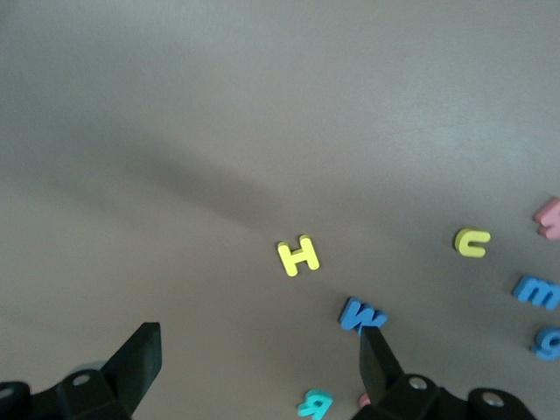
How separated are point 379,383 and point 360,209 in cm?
18.4

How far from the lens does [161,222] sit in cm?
29.7

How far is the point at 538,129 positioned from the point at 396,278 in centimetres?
16.5

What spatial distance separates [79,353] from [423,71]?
41.5 centimetres

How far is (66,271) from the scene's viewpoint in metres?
0.316

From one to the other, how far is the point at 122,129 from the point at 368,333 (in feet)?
0.789

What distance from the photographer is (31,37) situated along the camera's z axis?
25.0cm

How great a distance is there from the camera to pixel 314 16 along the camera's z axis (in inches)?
9.49

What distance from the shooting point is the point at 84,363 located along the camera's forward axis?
1.153 feet

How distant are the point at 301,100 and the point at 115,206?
0.182 meters

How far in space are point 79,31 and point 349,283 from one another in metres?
0.298

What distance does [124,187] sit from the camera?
0.942ft

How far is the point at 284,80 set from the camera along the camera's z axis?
256mm

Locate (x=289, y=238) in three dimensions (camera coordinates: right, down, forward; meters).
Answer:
(0.006, 0.022, 0.300)

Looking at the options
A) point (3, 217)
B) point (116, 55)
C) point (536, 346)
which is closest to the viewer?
point (116, 55)

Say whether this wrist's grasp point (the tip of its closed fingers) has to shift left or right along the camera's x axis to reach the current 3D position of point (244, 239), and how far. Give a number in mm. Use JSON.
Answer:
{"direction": "left", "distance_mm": 23}

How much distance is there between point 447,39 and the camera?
0.801ft

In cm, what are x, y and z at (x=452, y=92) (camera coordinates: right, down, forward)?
(12.9, -9.2, 25.6)

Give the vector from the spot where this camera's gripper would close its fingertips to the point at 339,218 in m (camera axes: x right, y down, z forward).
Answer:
(0.059, -0.058, 0.128)

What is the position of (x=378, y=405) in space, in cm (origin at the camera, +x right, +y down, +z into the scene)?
(2.5, 5.1, 8.9)

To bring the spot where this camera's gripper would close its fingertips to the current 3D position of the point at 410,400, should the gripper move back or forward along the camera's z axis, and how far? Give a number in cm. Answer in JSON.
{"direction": "back", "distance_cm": 6.8}

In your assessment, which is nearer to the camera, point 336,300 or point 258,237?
point 258,237

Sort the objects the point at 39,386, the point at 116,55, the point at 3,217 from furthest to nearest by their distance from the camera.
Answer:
the point at 39,386, the point at 3,217, the point at 116,55

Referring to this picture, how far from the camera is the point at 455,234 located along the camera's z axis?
29.5cm

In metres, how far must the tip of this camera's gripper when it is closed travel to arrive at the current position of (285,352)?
0.194

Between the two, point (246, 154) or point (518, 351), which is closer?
point (246, 154)

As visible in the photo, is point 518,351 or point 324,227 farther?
point 518,351
